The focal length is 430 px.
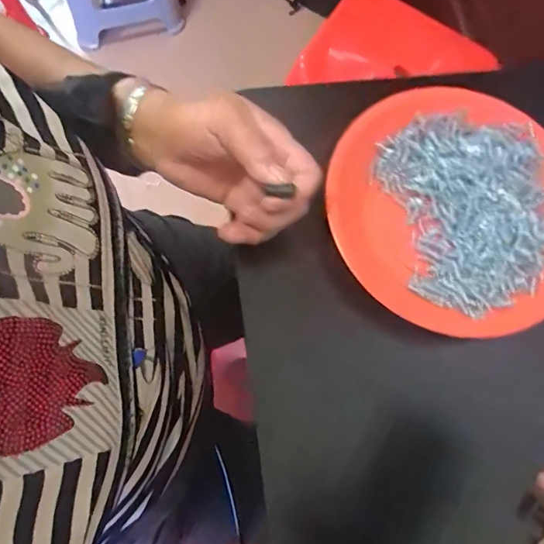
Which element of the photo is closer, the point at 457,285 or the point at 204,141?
the point at 204,141

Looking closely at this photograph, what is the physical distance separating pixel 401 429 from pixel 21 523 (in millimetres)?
312

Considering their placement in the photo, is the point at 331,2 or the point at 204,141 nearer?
the point at 204,141

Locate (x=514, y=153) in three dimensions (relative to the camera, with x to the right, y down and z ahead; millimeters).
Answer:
(188, -92, 360)

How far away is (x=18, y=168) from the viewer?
205 mm

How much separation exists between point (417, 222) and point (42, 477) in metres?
0.308

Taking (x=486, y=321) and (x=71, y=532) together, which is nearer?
(x=71, y=532)

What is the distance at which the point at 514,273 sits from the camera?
0.339 m

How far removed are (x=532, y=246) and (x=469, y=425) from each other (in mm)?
157

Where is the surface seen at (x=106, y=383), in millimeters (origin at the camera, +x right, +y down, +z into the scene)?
(-87, 59, 219)

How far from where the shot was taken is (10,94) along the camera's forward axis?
23.1cm

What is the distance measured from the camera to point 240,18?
1.416 meters

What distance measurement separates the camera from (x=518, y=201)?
0.352m

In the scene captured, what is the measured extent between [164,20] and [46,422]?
132.0 cm

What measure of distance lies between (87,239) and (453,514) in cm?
34.3

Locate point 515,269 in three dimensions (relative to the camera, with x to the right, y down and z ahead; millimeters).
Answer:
(181, -1, 341)

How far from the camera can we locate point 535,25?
117.6cm

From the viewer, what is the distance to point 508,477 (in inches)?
13.86

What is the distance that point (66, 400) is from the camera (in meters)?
0.198

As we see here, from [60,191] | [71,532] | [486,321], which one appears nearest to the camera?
[71,532]

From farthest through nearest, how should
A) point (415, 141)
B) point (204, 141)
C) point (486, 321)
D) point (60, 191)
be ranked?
point (415, 141)
point (486, 321)
point (204, 141)
point (60, 191)

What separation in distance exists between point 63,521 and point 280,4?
151.0 centimetres

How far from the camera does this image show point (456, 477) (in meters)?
0.361
